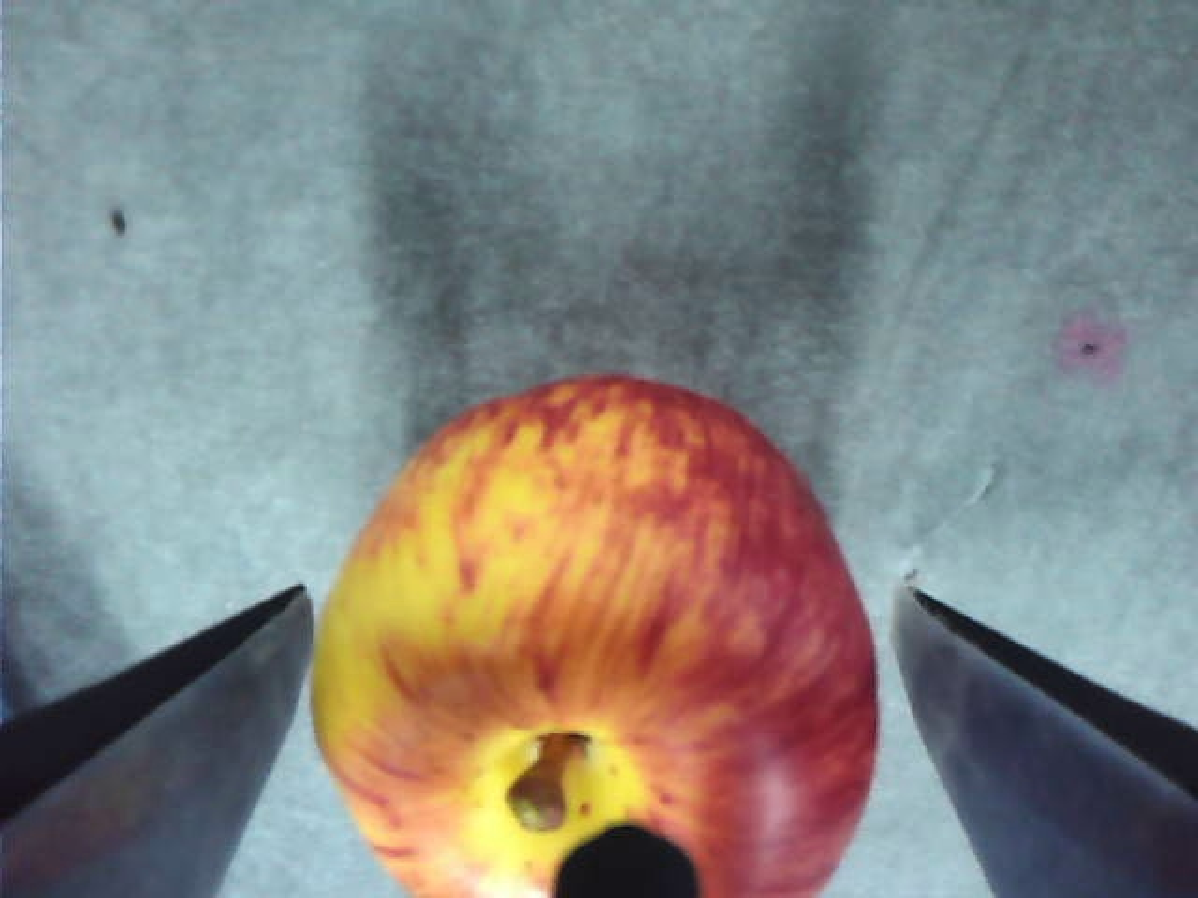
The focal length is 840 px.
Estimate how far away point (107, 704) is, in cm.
9.0
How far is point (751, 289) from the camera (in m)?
0.137
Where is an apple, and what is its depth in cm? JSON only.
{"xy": [592, 622], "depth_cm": 8.5}
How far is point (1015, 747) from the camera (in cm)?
10.2
